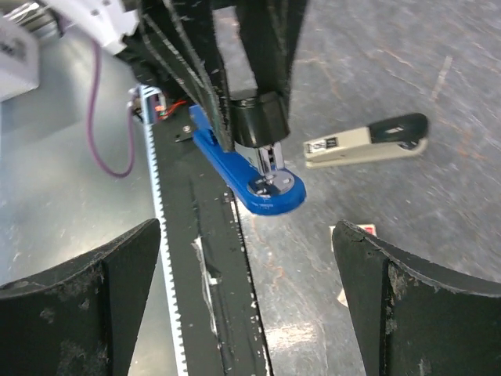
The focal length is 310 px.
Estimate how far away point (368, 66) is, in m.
0.43
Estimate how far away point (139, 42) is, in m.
0.37
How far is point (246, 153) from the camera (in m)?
0.18
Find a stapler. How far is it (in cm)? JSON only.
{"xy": [395, 137], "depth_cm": 35.0}
